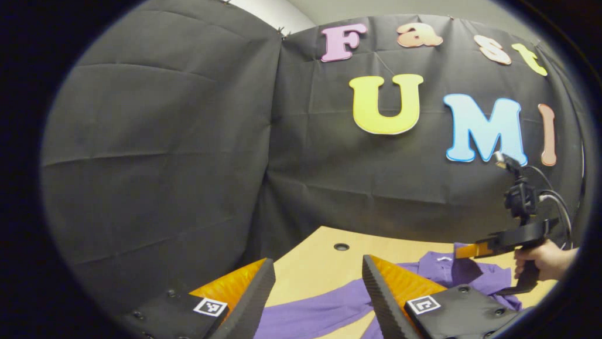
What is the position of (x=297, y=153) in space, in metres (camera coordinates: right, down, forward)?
(-0.019, -0.100, 1.059)

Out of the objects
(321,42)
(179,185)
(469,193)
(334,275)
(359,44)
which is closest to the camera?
(334,275)

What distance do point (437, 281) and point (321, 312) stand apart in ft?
1.186

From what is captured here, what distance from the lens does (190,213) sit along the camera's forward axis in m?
0.768

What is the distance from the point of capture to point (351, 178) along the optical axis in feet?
2.811

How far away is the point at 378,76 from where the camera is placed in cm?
79.8

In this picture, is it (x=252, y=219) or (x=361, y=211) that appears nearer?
(x=361, y=211)

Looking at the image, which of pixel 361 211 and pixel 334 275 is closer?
pixel 334 275

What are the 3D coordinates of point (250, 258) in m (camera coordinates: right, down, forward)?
(-0.357, 0.678, 1.105)

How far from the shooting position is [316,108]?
100.0cm

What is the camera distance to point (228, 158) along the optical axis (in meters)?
0.979

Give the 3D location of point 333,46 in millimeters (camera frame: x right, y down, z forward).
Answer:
(188, -919, 964)

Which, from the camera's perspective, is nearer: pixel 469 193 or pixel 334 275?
pixel 334 275

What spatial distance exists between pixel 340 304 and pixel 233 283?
1.253ft

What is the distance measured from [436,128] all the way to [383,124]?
0.816 feet

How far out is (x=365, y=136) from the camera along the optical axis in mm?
828

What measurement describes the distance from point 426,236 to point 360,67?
1.027m

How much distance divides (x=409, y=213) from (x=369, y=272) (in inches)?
28.70

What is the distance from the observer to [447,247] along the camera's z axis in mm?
518

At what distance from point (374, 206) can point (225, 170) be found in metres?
0.786

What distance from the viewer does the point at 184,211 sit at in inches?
29.18

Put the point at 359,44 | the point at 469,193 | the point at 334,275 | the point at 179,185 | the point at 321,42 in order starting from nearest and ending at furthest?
the point at 334,275 < the point at 469,193 < the point at 179,185 < the point at 359,44 < the point at 321,42

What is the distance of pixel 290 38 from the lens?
113.7 centimetres
